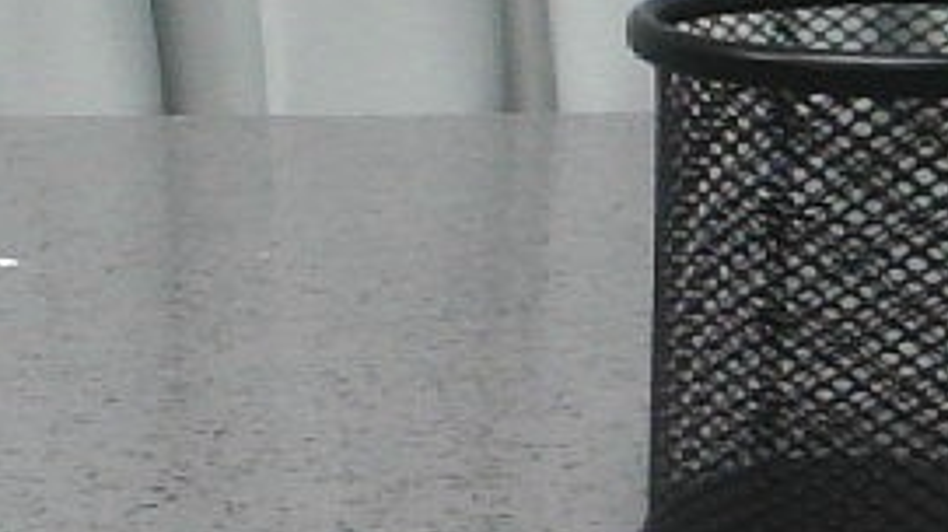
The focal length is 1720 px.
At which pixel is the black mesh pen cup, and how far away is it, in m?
(904, 299), 0.249 m
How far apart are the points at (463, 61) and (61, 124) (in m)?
0.16
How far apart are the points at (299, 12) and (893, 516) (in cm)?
46.1
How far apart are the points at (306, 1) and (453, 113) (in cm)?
7.0
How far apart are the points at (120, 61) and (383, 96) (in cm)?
10.2
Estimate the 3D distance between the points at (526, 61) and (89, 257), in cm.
19.8
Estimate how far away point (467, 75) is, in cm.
67.2
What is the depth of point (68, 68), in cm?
66.4
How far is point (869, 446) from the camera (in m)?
0.26
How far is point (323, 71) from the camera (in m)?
0.67
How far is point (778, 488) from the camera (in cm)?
26.7
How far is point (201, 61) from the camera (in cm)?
71.0
